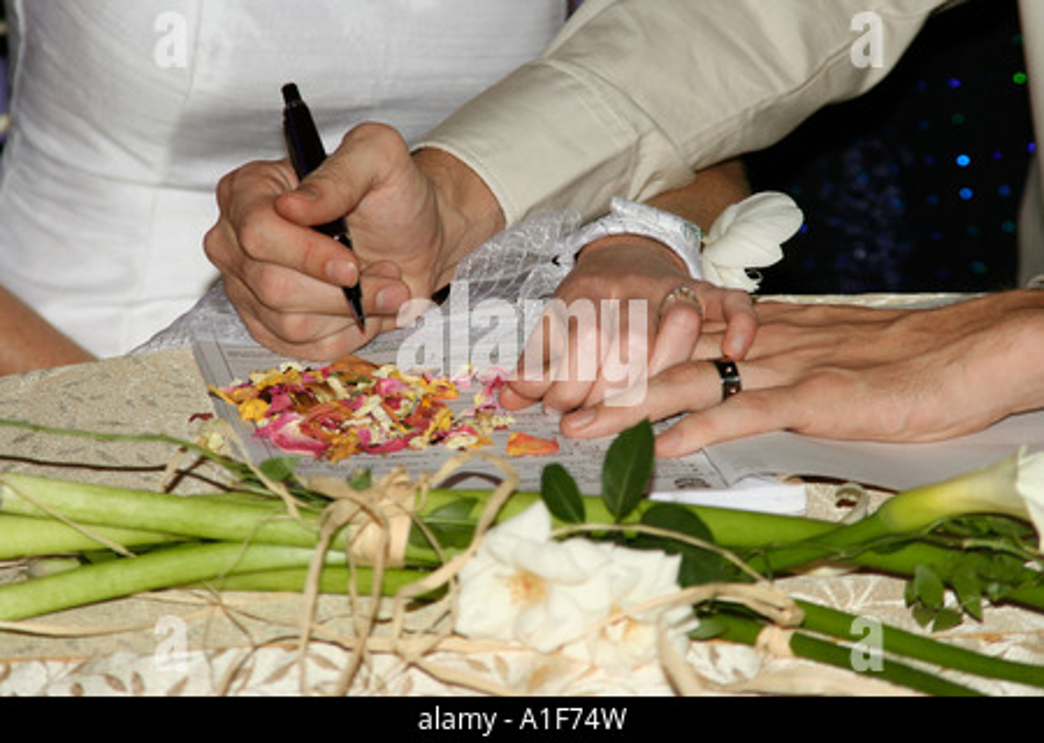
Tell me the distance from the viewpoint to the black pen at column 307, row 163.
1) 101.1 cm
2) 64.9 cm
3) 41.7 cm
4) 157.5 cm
1)
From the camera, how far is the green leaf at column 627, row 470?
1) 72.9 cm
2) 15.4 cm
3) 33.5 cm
1)
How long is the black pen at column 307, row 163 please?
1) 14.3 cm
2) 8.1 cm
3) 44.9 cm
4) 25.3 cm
1)
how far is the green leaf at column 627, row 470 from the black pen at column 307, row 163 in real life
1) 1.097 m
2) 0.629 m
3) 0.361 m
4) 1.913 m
3)
